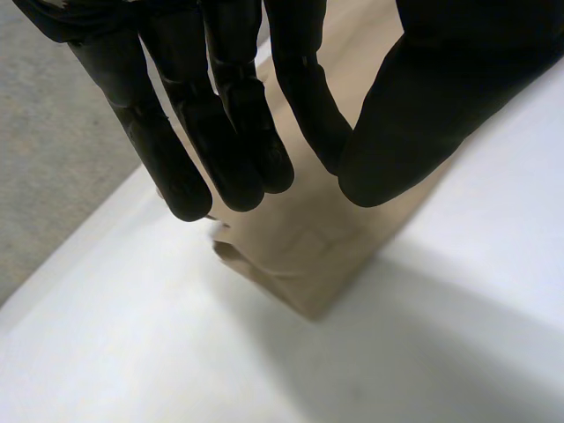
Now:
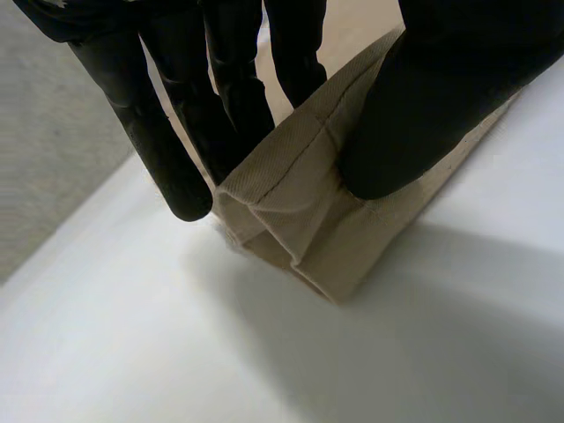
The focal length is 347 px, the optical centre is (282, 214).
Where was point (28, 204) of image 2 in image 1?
[70, 187]
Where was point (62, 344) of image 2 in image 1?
[113, 313]
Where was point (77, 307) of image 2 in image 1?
[124, 283]
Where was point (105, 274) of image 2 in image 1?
[147, 255]
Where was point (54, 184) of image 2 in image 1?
[92, 169]
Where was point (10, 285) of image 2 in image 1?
[56, 260]
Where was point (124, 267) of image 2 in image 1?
[164, 250]
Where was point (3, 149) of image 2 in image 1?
[50, 137]
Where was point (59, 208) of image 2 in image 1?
[96, 191]
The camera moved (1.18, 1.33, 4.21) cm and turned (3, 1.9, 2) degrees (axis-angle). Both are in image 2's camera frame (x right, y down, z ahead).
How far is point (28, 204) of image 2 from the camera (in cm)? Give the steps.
In image 1: (70, 187)
Lens distortion: small
Corrected for the turn = (70, 187) rotated by (-3, -1.9, -2) degrees = (54, 213)
Shift in x = 54 − 28 = 26 px
Pixels from centre = 54 − 282 = -228 px
Depth = (focal length × move right − pixels from centre × move ahead) / shift = (347 × 1.18 − (-228) × 4.21) / 26 = (409.46 − (-959.88)) / 26 = 1369.34 / 26 = 52.7 cm
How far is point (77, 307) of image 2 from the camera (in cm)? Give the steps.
In image 1: (124, 283)
Lens distortion: small
Corrected for the turn = (124, 283) rotated by (-3, -1.9, -2) degrees = (111, 309)
Shift in x = 111 − 77 = 34 px
Pixels from centre = 111 − 282 = -171 px
Depth = (focal length × move right − pixels from centre × move ahead) / shift = (347 × 1.18 − (-171) × 4.21) / 34 = (409.46 − (-719.91)) / 34 = 1129.37 / 34 = 33.2 cm
